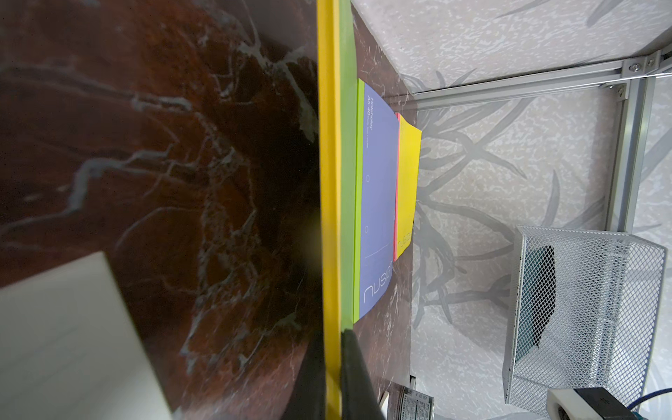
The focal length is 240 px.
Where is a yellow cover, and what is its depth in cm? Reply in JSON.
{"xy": [409, 133], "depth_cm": 40.1}
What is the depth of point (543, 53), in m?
0.40
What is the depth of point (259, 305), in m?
0.12
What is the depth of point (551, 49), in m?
0.38
